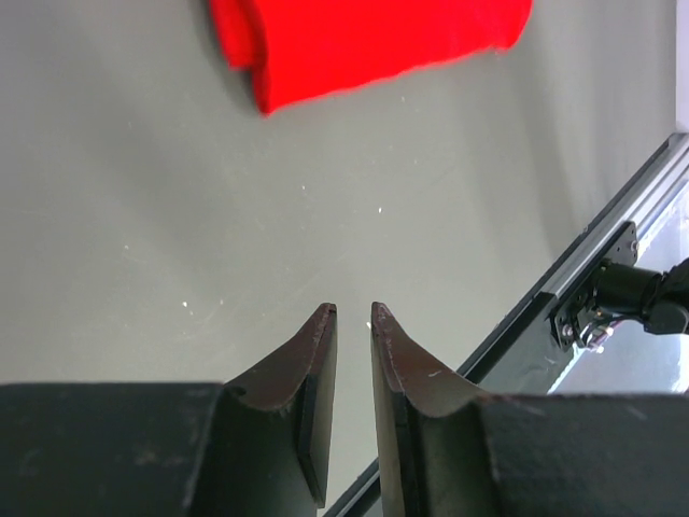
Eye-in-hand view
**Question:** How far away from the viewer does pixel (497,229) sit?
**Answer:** 40.0cm

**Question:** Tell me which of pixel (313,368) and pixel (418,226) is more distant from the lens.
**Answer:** pixel (418,226)

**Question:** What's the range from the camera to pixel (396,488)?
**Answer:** 6.5cm

